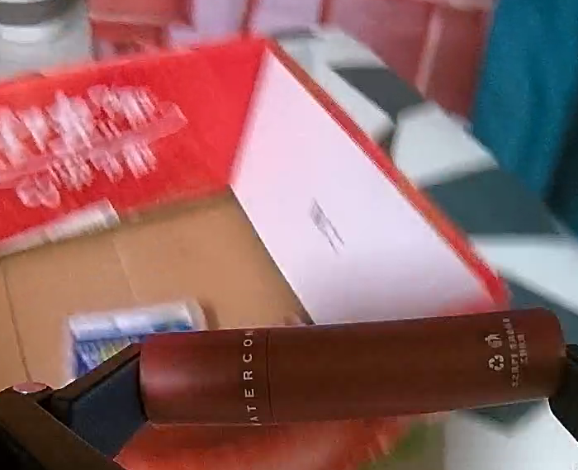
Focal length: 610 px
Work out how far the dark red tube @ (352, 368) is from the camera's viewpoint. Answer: It's about 123 mm away.
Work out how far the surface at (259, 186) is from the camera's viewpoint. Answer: It's about 404 mm away.
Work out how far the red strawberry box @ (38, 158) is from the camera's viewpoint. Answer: It's about 351 mm away.
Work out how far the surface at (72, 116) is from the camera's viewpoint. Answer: It's about 345 mm away.
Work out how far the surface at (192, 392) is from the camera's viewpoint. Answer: It's about 121 mm away.
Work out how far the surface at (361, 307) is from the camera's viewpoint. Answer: It's about 322 mm away.
